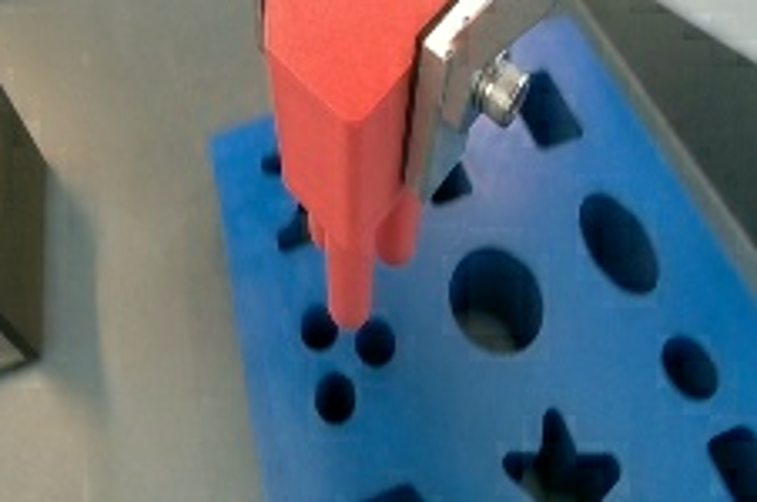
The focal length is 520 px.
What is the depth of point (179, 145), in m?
0.365
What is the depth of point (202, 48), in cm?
40.8
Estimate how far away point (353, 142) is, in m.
0.109
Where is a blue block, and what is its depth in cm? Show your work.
Pixel: (621, 393)
Endpoints: (249, 378), (752, 298)
Size in the image = √((752 − 249)² + (378 − 298)²) = 509 px
Actual size ≈ 22.9 cm
Distance = focal length × actual size ÷ size in the image = 520 × 22.9 ÷ 509 = 23.4 cm
